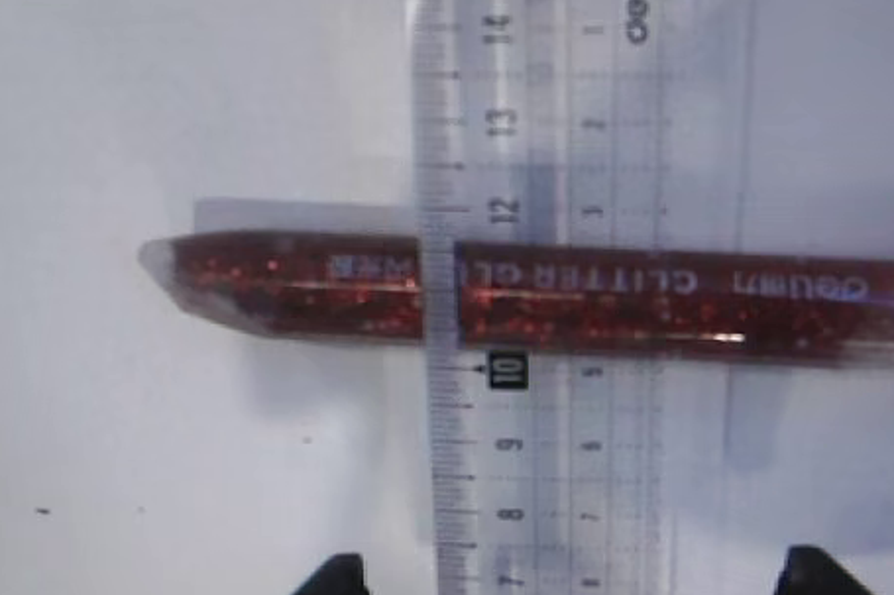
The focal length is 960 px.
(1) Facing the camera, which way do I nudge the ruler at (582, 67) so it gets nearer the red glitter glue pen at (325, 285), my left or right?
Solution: right
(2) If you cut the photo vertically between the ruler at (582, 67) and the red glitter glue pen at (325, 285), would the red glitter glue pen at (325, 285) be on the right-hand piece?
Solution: no
